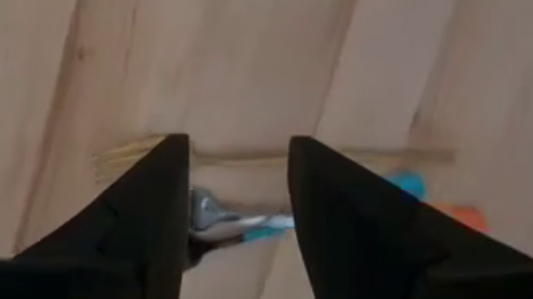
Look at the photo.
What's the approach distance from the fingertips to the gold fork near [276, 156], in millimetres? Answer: 148mm
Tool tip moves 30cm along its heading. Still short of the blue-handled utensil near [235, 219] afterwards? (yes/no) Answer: no
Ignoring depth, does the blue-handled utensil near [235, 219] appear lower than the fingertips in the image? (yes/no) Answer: yes
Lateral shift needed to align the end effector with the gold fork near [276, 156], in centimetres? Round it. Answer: right by 3cm
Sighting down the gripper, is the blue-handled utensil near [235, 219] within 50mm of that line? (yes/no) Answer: no
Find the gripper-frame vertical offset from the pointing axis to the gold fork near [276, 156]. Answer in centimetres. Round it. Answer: down by 8cm
